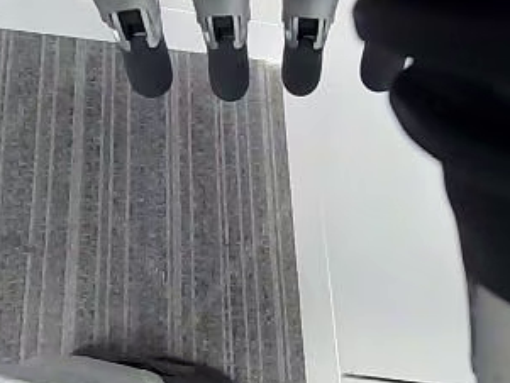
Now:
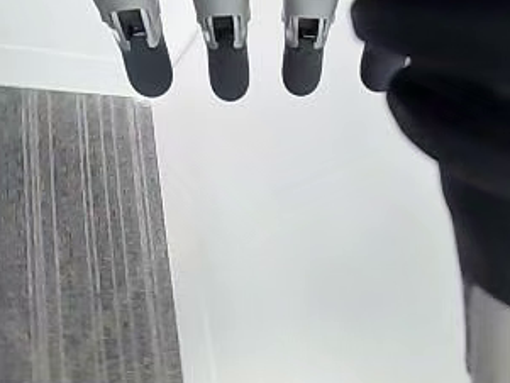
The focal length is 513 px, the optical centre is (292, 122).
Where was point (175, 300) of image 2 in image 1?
[296, 259]
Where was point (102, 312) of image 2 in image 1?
[229, 261]
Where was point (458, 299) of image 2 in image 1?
out of view
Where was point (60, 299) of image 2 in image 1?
[192, 244]
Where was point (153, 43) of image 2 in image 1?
on the gripper
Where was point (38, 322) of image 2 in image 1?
[173, 263]
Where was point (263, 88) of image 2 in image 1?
hidden
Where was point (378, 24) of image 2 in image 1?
on the gripper
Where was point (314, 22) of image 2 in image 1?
on the gripper
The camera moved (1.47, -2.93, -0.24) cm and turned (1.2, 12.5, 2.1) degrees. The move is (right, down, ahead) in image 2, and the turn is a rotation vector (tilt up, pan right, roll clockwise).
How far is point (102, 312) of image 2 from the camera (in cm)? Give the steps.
Same point in image 1: (229, 261)
Lens distortion: small
With the camera's turn undone = (229, 261) rotated by (-1.2, -12.5, -2.1) degrees = (115, 285)
Shift in y = 285 − 312 = -27 px
Pixels from centre = 285 − 122 = 163 px
Depth = (focal length × move down − pixels from centre × move ahead) / shift = (513 × (-2.93) − 163 × (-0.24)) / (-27) = (-1503.09 − (-39.12)) / (-27) = -1463.97 / (-27) = 54.2 cm
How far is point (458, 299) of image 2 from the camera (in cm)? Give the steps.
Same point in image 1: out of view, so can't triangulate
Depth ≈ 27.9 cm
